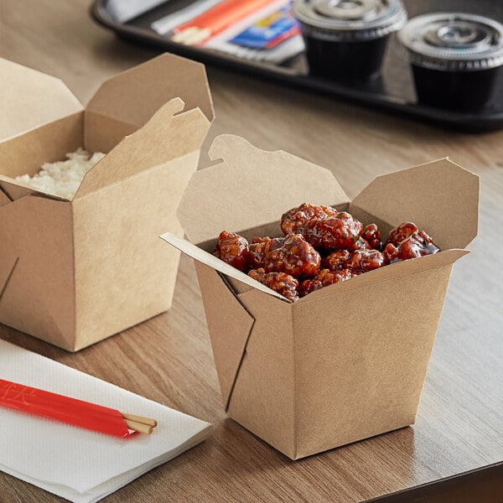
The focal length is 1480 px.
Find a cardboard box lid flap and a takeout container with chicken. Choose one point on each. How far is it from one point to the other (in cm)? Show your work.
Cardboard box lid flap: at (251, 189), depth ≈ 74.9 cm
Takeout container with chicken: at (329, 327), depth ≈ 67.2 cm
Difference in the image plane ≈ 7.5 cm
Depth difference = 74.9 − 67.2 = 7.7 cm
Total distance = √(difference in the image plane² + depth difference²) = √(7.5² + 7.7²) = 10.7 cm
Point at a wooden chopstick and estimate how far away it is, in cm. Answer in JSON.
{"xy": [139, 423], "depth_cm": 71.8}
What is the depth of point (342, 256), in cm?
69.4
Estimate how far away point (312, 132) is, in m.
1.06
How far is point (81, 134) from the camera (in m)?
0.88
